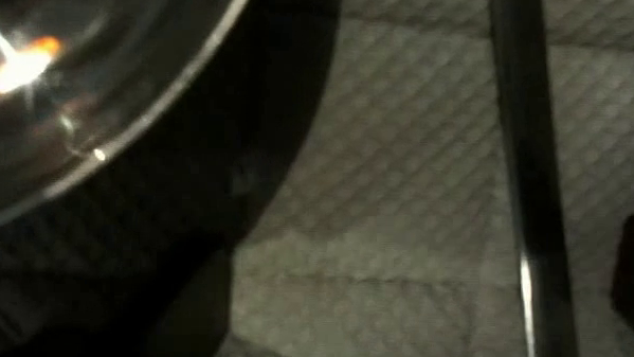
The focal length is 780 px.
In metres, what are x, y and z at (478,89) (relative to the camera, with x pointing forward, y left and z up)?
(0.153, -0.031, 0.017)

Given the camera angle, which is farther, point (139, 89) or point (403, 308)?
point (403, 308)

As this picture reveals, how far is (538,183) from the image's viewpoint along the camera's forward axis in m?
0.161

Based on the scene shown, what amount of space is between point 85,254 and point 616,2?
0.115m

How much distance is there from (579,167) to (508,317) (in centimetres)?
3.4

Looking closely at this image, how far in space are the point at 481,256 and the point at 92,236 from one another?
78 millimetres

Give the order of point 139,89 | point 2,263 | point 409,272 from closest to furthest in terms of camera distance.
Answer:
point 139,89 < point 2,263 < point 409,272

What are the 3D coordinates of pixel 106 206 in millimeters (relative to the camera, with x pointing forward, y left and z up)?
(139, 38, -5)

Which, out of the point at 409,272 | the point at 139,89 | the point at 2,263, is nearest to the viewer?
the point at 139,89

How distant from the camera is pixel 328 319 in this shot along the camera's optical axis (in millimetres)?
156

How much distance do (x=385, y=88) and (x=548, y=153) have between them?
38 mm

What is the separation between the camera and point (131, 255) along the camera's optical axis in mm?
143

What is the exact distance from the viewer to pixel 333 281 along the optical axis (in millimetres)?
154

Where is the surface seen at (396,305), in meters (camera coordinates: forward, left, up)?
(0.159, -0.016, -0.026)

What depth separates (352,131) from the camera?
0.483 ft

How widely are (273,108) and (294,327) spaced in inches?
1.73

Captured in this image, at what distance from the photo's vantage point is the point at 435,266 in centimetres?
15.9

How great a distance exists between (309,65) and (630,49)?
0.068 meters

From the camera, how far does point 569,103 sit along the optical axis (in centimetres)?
16.0

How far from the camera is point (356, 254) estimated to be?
15.5cm

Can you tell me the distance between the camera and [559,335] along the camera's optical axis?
0.561 feet

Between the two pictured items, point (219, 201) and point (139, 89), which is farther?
point (219, 201)
